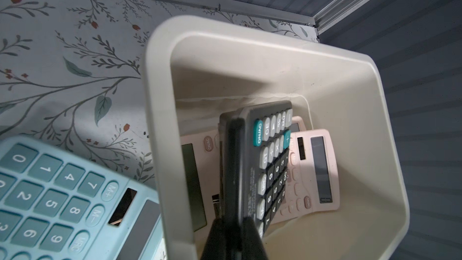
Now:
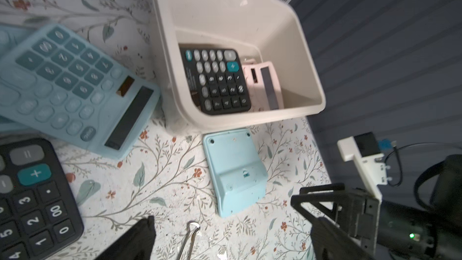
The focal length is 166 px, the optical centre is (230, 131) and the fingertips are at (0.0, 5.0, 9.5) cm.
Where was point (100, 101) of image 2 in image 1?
[83, 245]
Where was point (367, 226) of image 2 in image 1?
out of view
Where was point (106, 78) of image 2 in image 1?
[94, 205]
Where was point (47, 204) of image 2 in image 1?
out of view
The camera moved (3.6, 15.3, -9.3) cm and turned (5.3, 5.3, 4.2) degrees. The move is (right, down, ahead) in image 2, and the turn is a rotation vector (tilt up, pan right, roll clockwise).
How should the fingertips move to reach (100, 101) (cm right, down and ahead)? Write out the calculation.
Same point in image 1: (83, 245)
Lens distortion: small
With the camera's turn undone = (83, 245) rotated by (-5.3, -5.3, -4.2) degrees = (50, 296)
Parallax in y = 296 − 101 = 195 px
Pixels from centre = 296 − 131 = 165 px
Depth = (focal length × move down − pixels from centre × move ahead) / parallax = (166 × 15.3 − 165 × (-9.3)) / 195 = (2539.8 − (-1534.5)) / 195 = 4074.3 / 195 = 20.9 cm
Right of the camera ≈ -16.4 cm
Down from the camera ≈ -3.6 cm
From the fingertips = (right, down, depth) − fingertips = (-16.4, -3.6, 20.9) − (0.0, 5.0, 9.5) = (-16.4, -8.6, 11.4) cm
Between the fingers? no
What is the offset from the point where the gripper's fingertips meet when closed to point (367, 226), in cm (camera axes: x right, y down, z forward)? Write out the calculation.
Same point in image 1: out of view, so can't triangulate
Estimated depth ≈ 19.3 cm
Right of the camera ≈ 16.0 cm
Down from the camera ≈ 10.3 cm
From the fingertips = (right, down, depth) − fingertips = (16.0, 10.3, 19.3) − (0.0, 5.0, 9.5) = (16.0, 5.3, 9.8) cm
Between the fingers? no
